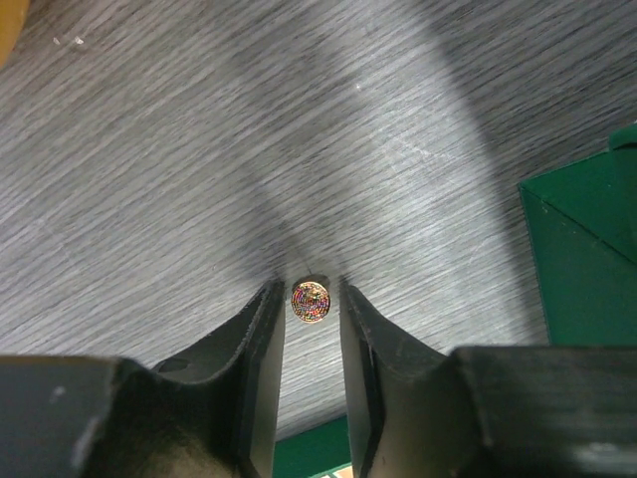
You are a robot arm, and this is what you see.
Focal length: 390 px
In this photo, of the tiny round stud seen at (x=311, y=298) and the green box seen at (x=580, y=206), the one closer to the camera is the green box.
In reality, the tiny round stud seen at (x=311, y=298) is 1.4cm wide.
